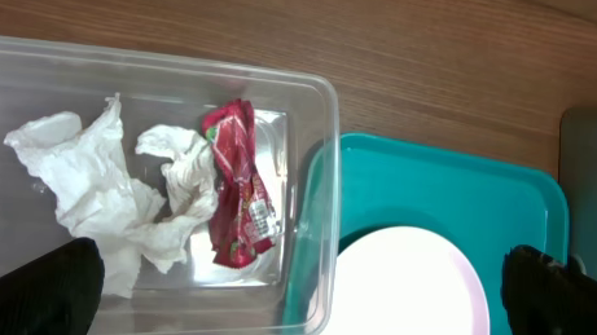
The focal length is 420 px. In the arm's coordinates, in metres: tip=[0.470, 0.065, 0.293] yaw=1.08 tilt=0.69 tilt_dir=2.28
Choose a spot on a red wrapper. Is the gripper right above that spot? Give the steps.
Red wrapper: pixel (241, 226)
Spot straight below the gripper: (213, 208)
Gap right in the image ≈ 0.024 m
Gap up in the image ≈ -0.015 m
Image right, in the arm's axes = (cos(yaw), sin(yaw)) = (cos(1.08), sin(1.08)) = (0.471, 0.882)
Image up, in the arm's axes = (-sin(yaw), cos(yaw)) = (-0.882, 0.471)
Move = gap right × image right + gap up × image up = 0.024 × (0.471, 0.882) + (-0.015) × (-0.882, 0.471) = (0.025, 0.014) m
Goal = tip + move = (0.470, 0.065) + (0.025, 0.014) = (0.495, 0.079) m
Length of the move = √(0.025² + 0.014²) = 0.029 m
Lined up (within 0.02 m)? 0.029 ≥ 0.02, so no
